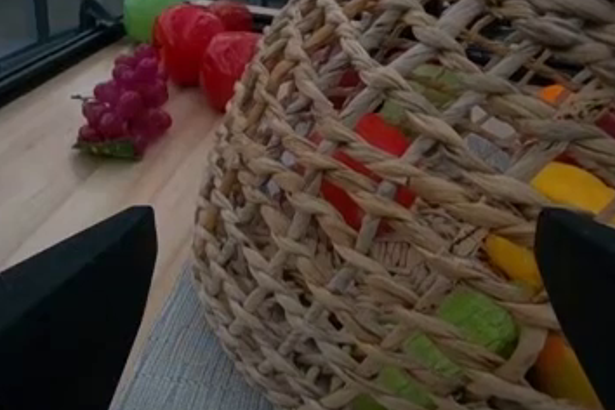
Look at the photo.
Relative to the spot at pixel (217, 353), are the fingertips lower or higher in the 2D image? Higher.
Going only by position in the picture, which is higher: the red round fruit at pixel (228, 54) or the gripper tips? The red round fruit at pixel (228, 54).
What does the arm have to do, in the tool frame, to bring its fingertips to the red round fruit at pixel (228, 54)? Left 8.4 cm / down 5.1 cm / forward 42.6 cm.
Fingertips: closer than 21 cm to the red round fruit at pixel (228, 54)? No.
